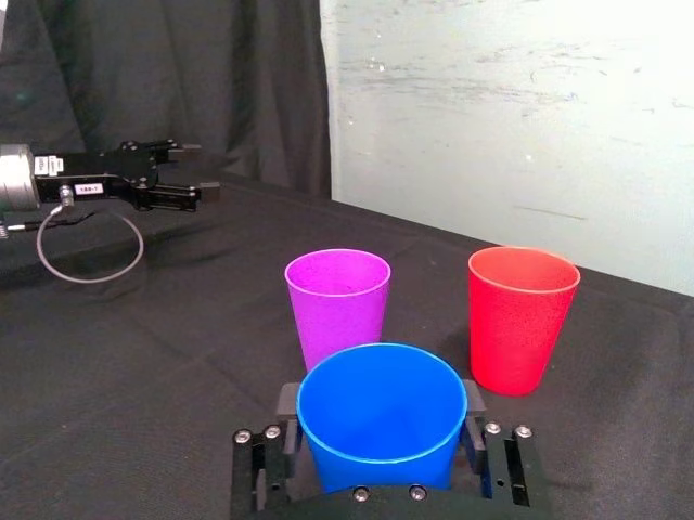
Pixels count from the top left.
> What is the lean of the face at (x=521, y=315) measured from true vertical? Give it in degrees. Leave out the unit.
8
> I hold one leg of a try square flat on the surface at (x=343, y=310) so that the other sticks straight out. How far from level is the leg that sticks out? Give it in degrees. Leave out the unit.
8
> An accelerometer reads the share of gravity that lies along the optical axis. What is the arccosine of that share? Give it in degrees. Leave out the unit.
65
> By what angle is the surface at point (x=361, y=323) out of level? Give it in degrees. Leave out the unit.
82
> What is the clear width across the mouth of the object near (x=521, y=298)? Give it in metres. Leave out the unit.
0.061
